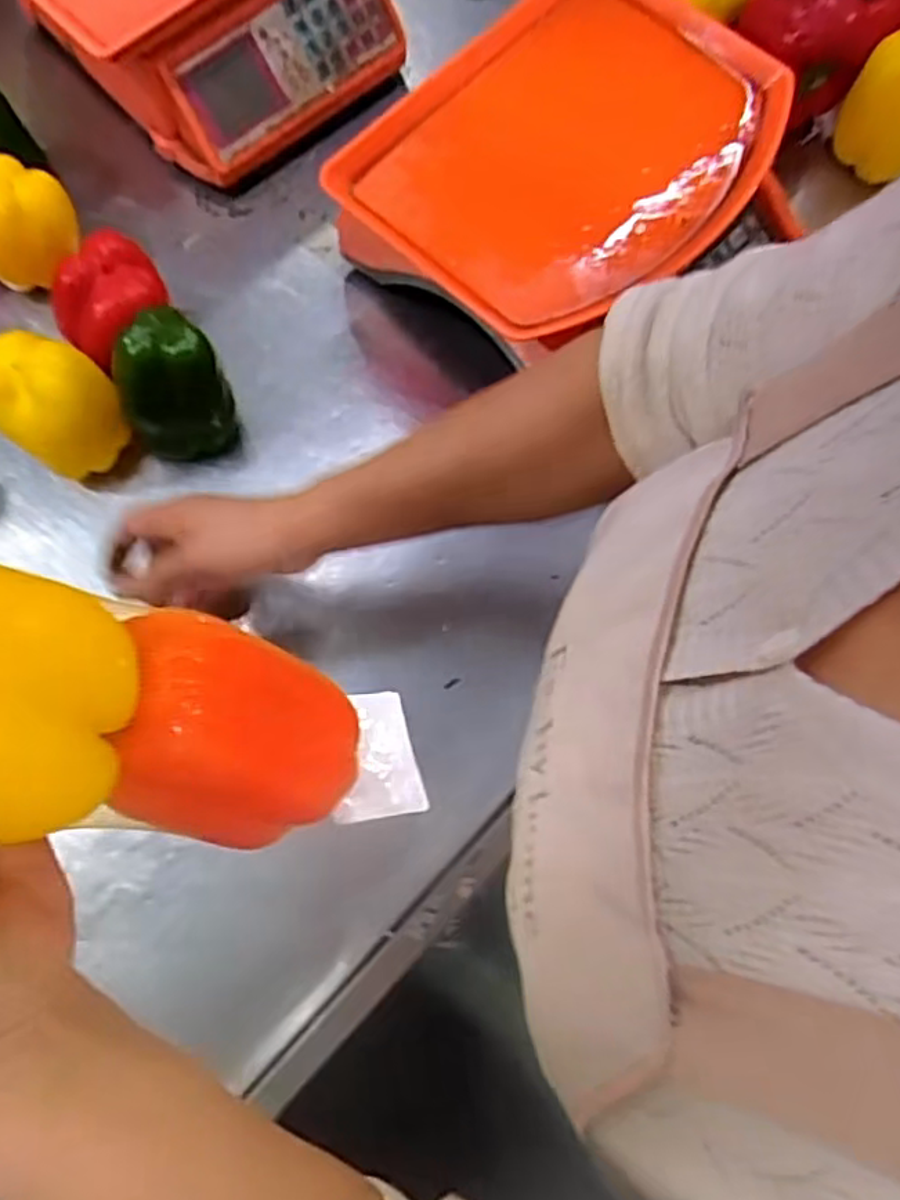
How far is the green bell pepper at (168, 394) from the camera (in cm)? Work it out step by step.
Edge pixels: (145, 311), (201, 463)
True span ≈ 11.7 cm
Span in the image = sqrt((201 - 145)^2 + (463 - 311)^2) = 162 px
Focal length ≈ 820 px
Depth = focal length * true span / span in the image = 820 * 11.7 / 162 = 59.2 cm
